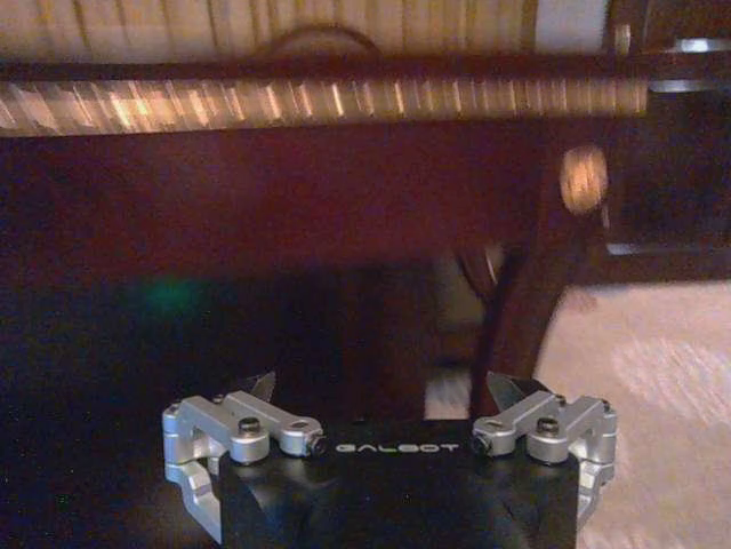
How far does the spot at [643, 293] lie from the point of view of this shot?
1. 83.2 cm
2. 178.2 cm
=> 2
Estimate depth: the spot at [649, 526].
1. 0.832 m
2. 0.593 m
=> 1
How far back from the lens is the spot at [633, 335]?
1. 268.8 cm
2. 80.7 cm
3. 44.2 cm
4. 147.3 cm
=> 4
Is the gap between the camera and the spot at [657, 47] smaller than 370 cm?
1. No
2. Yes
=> 2
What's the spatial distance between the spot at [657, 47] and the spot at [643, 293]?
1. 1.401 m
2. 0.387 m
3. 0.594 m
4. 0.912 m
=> 4
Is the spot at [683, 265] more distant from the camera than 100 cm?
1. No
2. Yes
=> 2
